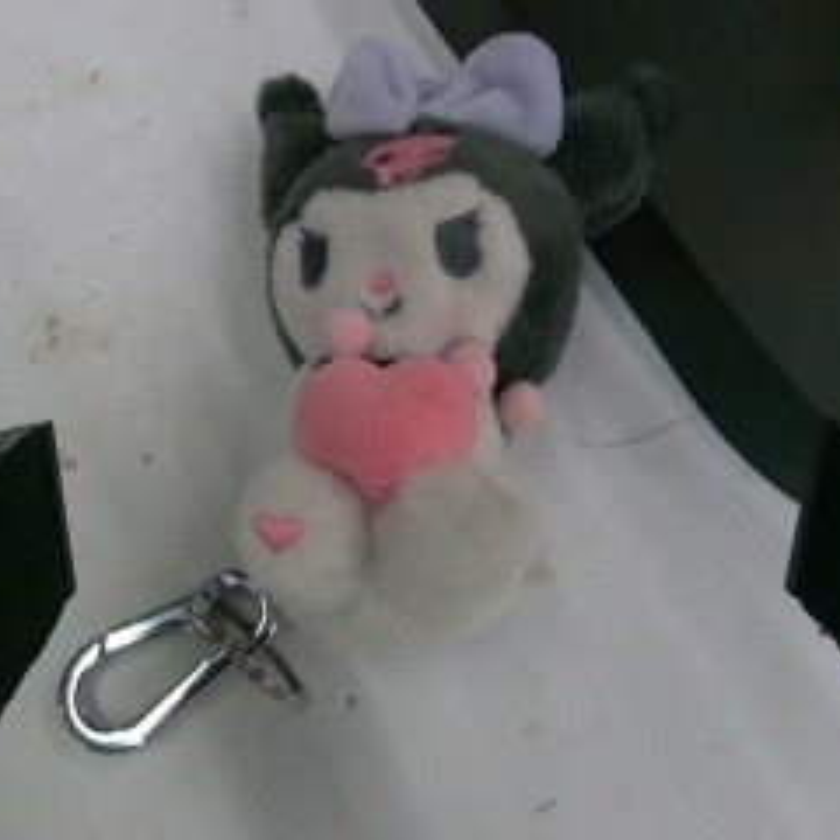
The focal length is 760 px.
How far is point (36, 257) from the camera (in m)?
0.187
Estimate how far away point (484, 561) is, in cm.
11.5
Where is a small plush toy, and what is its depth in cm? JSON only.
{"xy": [442, 183], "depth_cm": 13.4}
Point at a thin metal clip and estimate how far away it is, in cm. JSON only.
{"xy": [201, 614], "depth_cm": 15.8}
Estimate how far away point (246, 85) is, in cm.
20.4
